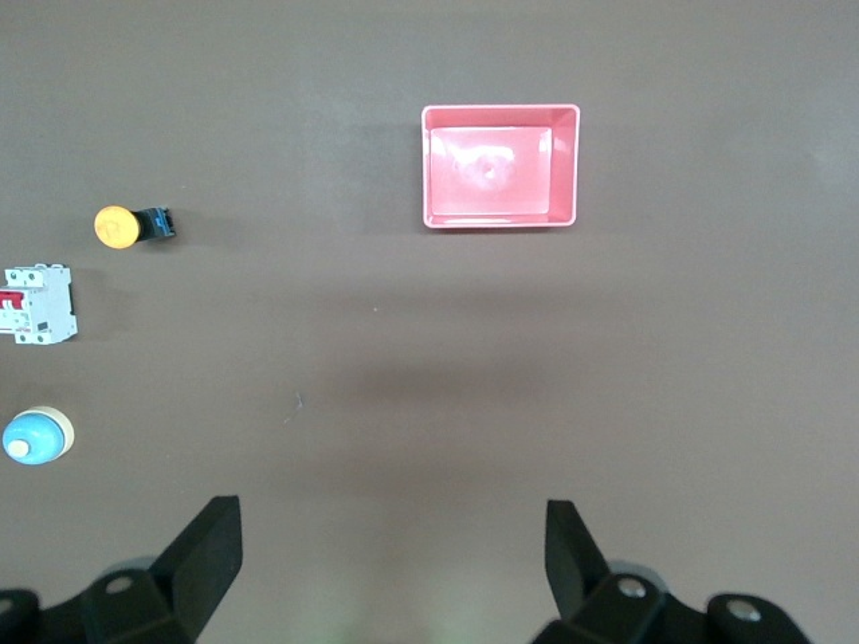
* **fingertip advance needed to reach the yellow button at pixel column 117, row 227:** 33.1 cm
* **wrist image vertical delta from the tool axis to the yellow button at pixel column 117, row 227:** 11.2 cm up
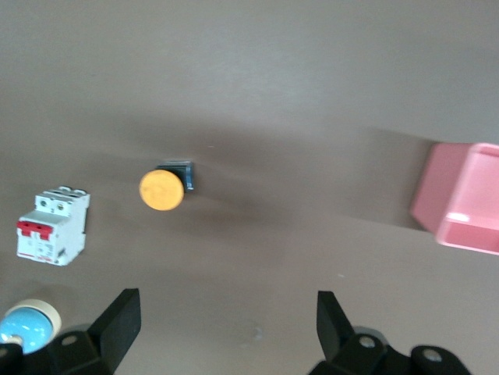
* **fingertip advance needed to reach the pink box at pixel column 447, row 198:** 15.3 cm
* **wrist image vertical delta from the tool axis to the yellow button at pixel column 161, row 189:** 4.5 cm up
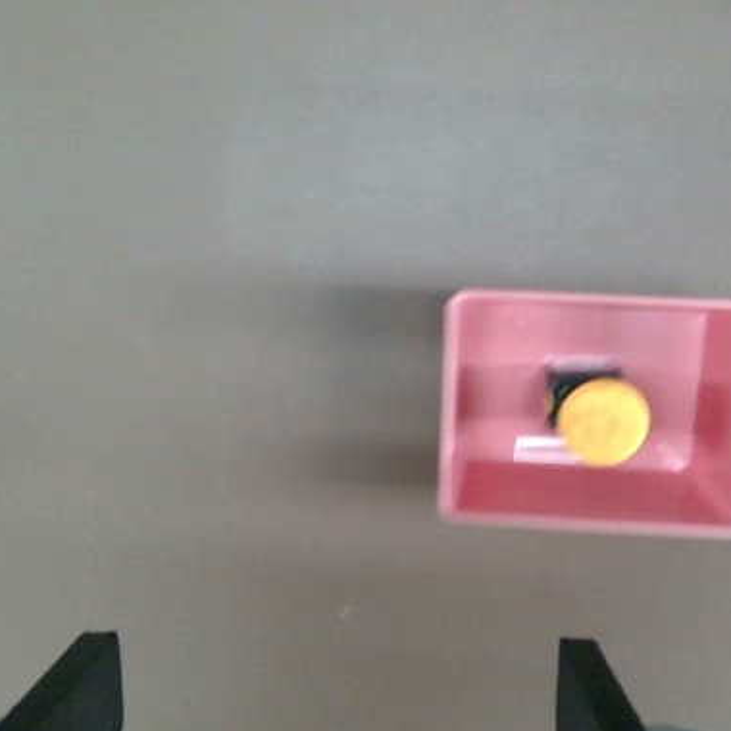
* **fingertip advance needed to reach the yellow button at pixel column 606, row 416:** 17.0 cm
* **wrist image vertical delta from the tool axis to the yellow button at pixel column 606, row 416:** 2.6 cm up
